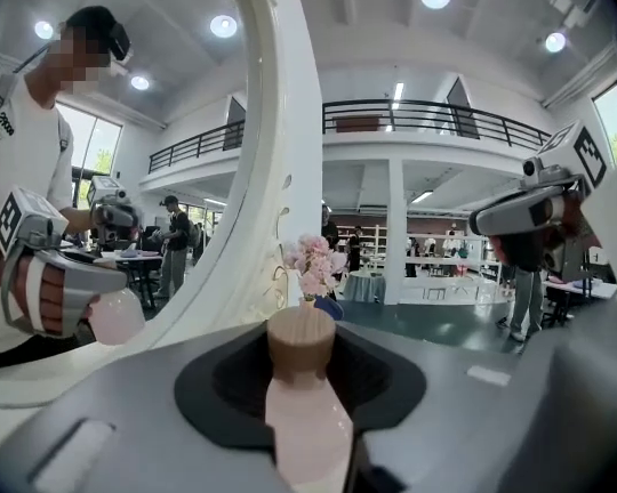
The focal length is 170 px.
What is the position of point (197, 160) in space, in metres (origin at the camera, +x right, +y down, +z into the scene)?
(-2.554, -2.006, 3.265)

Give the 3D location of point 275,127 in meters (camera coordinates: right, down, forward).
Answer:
(-0.050, -0.192, 0.239)

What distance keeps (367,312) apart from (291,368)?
8.790 feet

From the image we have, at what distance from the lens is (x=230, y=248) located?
7.75 inches

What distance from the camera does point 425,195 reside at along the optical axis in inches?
157.39

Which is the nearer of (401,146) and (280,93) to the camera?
(280,93)

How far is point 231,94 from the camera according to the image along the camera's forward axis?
115.55 inches

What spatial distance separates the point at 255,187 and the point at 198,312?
6.85 inches

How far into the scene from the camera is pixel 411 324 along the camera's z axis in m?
2.013

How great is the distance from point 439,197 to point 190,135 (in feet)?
22.308

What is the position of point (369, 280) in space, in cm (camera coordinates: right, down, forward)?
(103.3, 56.9, 282.7)

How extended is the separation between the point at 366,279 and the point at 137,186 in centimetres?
632.8

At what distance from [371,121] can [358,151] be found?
78.7 centimetres

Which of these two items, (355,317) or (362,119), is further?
(362,119)

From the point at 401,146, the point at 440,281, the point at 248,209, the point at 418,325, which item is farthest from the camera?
the point at 440,281

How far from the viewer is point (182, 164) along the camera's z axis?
3365mm

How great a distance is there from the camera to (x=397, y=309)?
2.513 m

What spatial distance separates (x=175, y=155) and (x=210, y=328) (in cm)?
532.9

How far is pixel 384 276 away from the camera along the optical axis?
9.146ft

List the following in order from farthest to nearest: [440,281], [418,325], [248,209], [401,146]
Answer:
1. [440,281]
2. [401,146]
3. [418,325]
4. [248,209]

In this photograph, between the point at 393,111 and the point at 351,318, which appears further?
the point at 393,111

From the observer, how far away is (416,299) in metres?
3.079

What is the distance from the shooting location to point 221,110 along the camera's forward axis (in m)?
3.092
